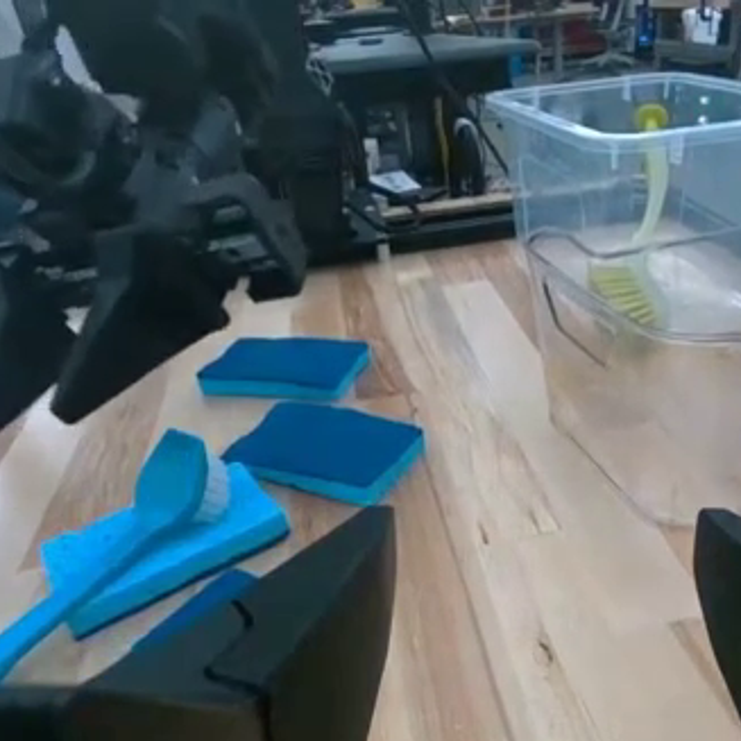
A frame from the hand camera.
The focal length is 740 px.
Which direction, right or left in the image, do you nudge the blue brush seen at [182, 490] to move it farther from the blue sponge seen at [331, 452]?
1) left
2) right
1)

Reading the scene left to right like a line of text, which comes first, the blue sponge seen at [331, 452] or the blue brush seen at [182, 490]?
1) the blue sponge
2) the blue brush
2)

